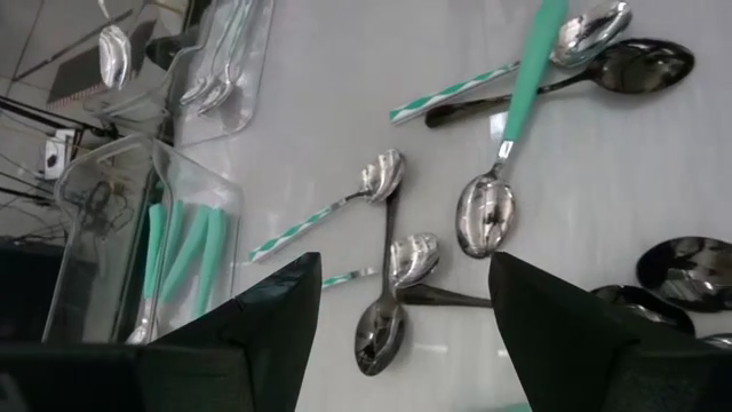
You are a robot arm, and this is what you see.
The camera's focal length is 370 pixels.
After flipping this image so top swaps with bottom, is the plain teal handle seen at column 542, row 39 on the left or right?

Right

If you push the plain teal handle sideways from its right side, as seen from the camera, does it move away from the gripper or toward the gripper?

Toward the gripper

